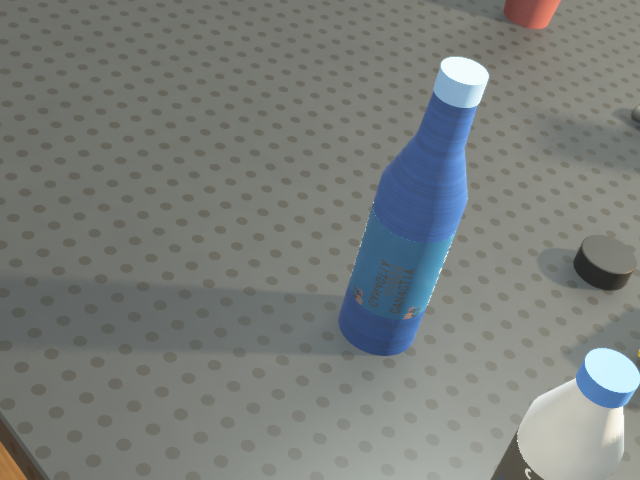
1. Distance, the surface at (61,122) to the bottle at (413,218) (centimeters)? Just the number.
36.9
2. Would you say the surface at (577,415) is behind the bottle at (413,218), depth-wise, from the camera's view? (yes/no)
No.
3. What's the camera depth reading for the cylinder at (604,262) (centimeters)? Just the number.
83.2
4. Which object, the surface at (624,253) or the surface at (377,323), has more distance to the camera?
surface at (624,253)
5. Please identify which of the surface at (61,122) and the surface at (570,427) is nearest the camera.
surface at (570,427)
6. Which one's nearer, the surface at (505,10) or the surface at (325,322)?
surface at (325,322)
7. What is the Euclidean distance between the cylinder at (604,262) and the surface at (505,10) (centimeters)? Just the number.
44.9
